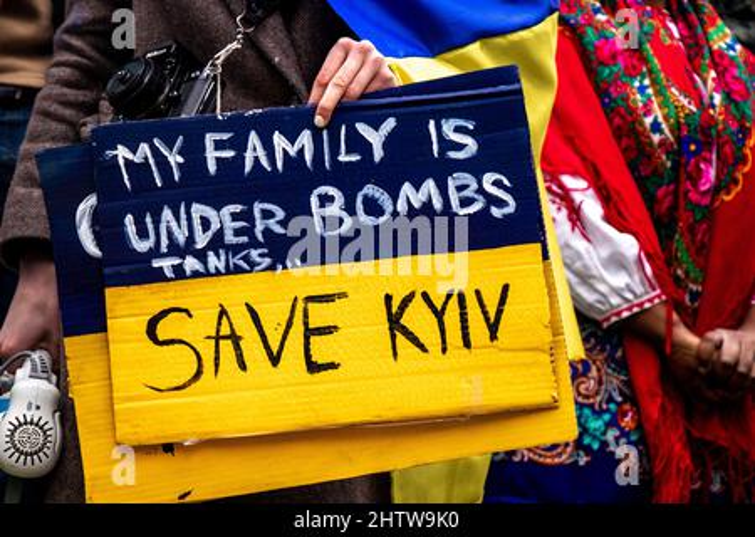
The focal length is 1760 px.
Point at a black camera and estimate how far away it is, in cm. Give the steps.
Pixel: (161, 86)
Opposite edges: (106, 91), (215, 81)
Size in the image = √((215 − 106)² + (91 − 81)²) = 109 px
True size ≈ 12.0 cm
Distance = focal length × true size / size in the image = 1760 × 12.0 / 109 = 193.8 cm
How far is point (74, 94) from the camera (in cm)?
215.2
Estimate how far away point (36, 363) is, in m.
2.012
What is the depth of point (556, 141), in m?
2.770
